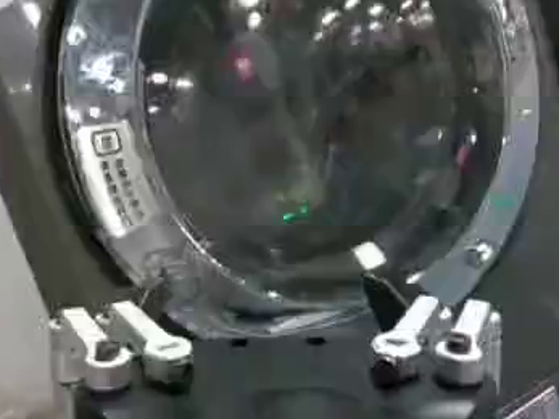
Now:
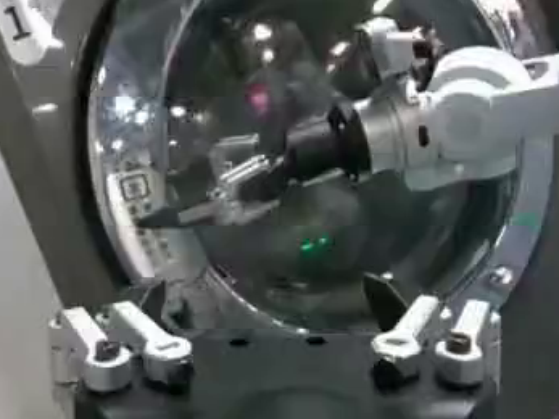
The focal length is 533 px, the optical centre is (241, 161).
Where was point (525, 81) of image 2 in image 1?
moved
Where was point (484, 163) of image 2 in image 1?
moved
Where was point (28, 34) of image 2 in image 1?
out of view
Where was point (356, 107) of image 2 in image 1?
moved
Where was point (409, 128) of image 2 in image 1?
moved
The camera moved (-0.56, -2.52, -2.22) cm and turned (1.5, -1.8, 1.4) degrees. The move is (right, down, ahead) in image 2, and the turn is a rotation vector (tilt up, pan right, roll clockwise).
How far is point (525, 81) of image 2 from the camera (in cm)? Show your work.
Match in image 1: it moved, so can't triangulate
Depth by eye: about 40.0 cm
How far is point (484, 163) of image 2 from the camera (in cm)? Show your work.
Match in image 1: it moved, so can't triangulate
Depth by eye: about 43.2 cm
